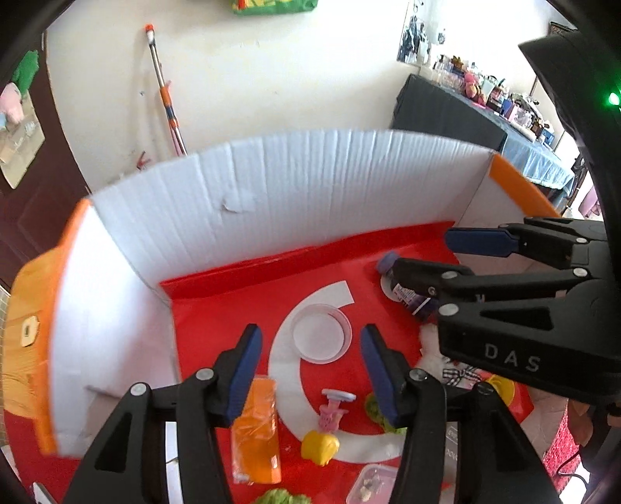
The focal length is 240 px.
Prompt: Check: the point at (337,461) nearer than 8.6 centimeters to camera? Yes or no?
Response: No

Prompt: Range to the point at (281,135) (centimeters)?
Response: 9.8

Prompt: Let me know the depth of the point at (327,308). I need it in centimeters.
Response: 16.8

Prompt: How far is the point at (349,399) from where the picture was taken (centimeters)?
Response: 11.8

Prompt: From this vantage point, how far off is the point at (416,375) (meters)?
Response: 0.074

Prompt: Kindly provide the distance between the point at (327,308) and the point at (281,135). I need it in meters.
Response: 0.117

